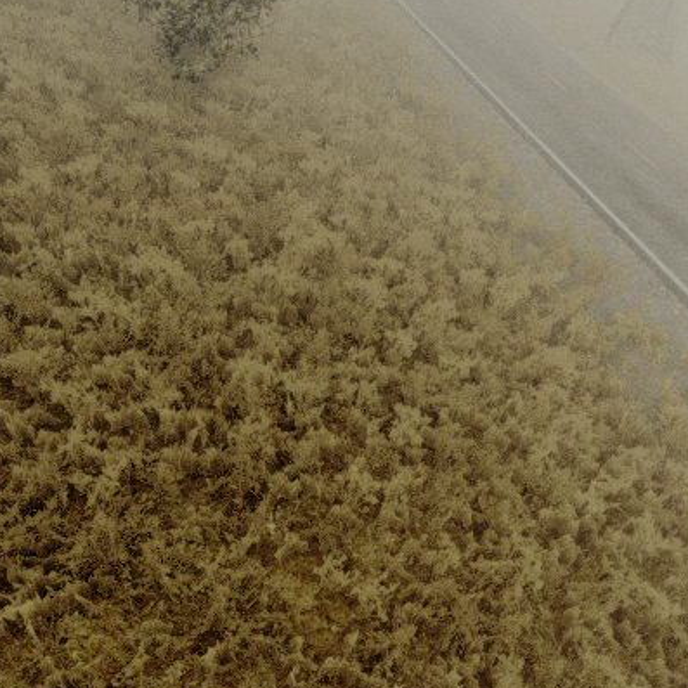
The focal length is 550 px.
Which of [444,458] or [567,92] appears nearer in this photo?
[444,458]

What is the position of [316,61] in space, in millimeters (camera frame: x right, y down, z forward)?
(-525, -6772, 14630)

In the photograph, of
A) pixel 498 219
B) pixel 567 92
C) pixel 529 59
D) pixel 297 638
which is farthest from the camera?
pixel 529 59

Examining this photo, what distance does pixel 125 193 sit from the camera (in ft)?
29.9

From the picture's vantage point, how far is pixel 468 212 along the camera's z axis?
1047 centimetres

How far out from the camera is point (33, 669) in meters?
4.51

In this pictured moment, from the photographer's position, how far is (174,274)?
24.4ft

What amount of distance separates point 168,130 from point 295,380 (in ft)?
20.8

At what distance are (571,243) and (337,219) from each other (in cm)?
475

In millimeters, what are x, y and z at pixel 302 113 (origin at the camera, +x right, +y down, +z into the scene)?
(-730, -4621, 12193)

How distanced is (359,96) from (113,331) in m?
9.74

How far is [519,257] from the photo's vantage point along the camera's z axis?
9883mm

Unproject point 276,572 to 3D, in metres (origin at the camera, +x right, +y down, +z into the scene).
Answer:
(-0.64, 2.25, 5.36)

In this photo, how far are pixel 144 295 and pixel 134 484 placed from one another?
8.70ft

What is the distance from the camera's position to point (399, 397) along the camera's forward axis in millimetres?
7435

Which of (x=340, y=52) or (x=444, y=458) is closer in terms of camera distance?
(x=444, y=458)

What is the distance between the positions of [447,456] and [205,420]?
285 cm

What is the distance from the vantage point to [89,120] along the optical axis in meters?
10.4

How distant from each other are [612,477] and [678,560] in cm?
130

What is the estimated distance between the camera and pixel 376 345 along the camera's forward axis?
8.13 m

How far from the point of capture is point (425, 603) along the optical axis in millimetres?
5333

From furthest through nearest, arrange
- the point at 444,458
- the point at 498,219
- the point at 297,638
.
the point at 498,219, the point at 444,458, the point at 297,638

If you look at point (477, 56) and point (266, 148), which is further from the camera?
point (477, 56)
